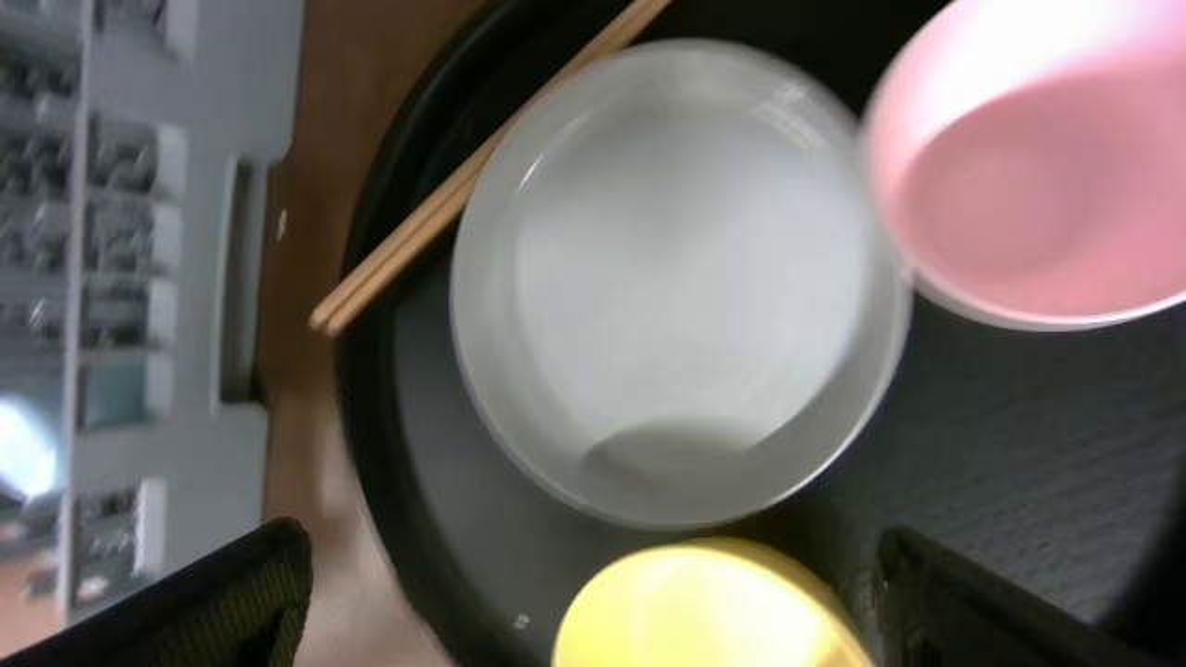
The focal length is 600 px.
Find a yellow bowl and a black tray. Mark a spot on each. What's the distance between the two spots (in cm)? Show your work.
Yellow bowl: pixel (706, 603), depth ≈ 24.4 cm
Black tray: pixel (1014, 456), depth ≈ 20.0 cm
Difference across the image ≈ 11.7 cm
Depth difference = 24.4 - 20.0 = 4.4 cm
Distance = √(difference across the image² + depth difference²) = √(11.7² + 4.4²) = 12.5 cm
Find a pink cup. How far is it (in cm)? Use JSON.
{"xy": [1027, 113], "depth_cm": 19.1}
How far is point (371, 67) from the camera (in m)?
0.330
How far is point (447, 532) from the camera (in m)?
0.314
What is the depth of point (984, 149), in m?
0.197
